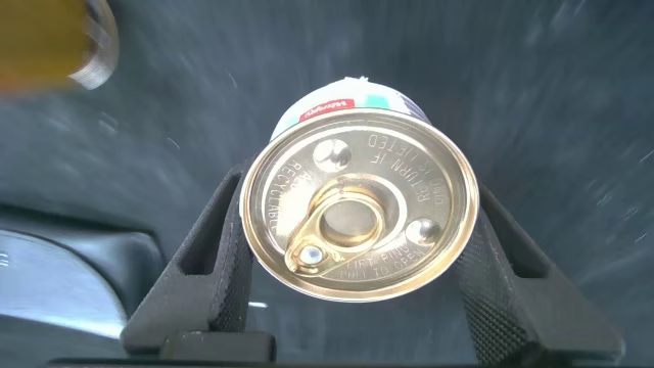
### For this photo, is the point at x=165, y=55 or the point at x=206, y=284 closer to the camera? Tell me briefly.
The point at x=206, y=284, I think.

### What's the distance from my viewpoint to the point at x=613, y=69? Give it in metres. A rough figure will do. Tell me briefly.
Approximately 0.16 m.

### Quick one: depth of the point at x=520, y=122? Give it in metres. A rough figure will do. Tell me briefly.
Estimated at 0.17 m.

### Can you tell how far the point at x=152, y=310 is from the camera? Give it in metres. A rough figure will do. Answer in a sentence.
It's roughly 0.08 m from the lens.

### What distance is the point at x=32, y=34 from the camera at? Give it in metres. A rough figure will do. Answer in a sentence.
The camera is 0.13 m from the point at x=32, y=34.

